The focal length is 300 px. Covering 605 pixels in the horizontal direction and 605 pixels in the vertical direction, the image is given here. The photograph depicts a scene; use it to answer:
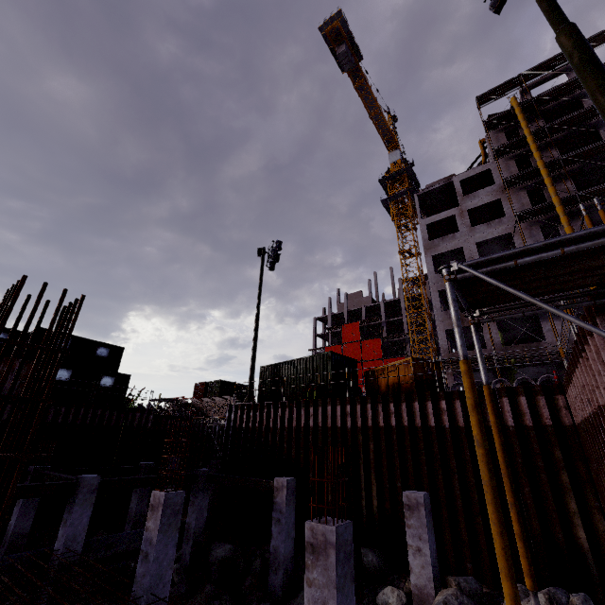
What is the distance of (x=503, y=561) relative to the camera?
7.21 ft

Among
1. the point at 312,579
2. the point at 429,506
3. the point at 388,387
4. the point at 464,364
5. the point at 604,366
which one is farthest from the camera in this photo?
the point at 388,387

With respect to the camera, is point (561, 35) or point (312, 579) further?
point (561, 35)

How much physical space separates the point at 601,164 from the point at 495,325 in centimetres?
1605

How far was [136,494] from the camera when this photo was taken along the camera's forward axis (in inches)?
639

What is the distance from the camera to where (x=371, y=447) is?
1238 centimetres

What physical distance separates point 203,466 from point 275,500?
69.5 ft

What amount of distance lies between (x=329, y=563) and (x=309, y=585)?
521mm

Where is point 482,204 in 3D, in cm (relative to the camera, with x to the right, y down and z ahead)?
(1771, -962, 2975)

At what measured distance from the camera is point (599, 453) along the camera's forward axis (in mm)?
6492

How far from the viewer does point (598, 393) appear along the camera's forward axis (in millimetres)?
5043

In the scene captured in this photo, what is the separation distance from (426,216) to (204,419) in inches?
1356

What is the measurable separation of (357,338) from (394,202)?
25.1 meters

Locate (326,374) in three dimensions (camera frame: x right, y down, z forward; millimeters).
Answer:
(1277, 3832, 16031)

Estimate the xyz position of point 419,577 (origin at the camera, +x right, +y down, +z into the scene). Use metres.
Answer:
(3.12, 7.35, 8.09)

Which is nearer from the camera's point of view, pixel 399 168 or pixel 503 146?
pixel 503 146

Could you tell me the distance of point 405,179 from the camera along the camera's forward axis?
166ft

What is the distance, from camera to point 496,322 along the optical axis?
2702 cm

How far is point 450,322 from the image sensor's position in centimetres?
2752

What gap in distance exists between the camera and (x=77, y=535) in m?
9.96

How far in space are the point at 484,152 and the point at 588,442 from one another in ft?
113

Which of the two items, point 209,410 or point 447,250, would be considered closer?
point 447,250

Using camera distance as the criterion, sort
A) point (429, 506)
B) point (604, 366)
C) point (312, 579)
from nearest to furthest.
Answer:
point (604, 366), point (312, 579), point (429, 506)
